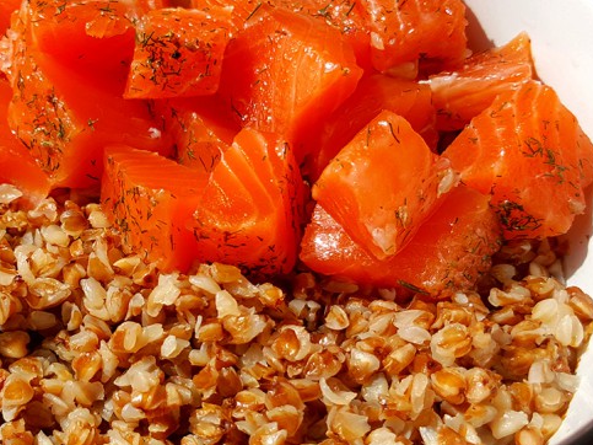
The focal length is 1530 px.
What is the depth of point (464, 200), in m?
0.238
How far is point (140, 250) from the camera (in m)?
0.241
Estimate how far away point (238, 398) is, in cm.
22.6
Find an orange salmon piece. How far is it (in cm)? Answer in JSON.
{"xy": [75, 81], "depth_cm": 24.7}
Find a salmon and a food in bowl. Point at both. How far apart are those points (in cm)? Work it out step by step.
Salmon: pixel (420, 257), depth ~ 23.8 cm
Food in bowl: pixel (217, 252), depth ~ 23.9 cm
Offset across the image ~ 3.1 cm
Depth offset = 23.9 - 23.8 = 0.1 cm
Straight-line distance = sqrt(offset across the image**2 + depth offset**2) = sqrt(3.1**2 + 0.1**2) = 3.1 cm
